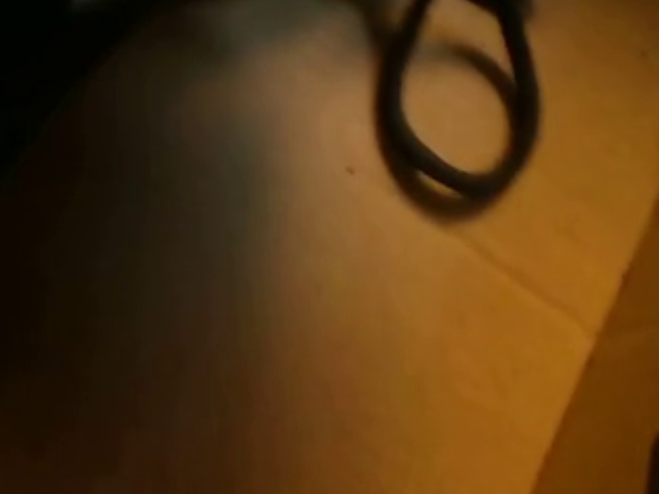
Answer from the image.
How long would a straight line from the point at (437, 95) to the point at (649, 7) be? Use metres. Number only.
0.046
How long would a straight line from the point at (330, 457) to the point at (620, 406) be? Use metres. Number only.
0.042
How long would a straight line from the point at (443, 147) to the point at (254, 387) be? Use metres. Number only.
0.051
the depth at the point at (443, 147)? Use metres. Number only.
0.199
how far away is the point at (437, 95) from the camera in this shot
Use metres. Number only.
0.202
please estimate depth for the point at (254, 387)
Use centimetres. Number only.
17.7
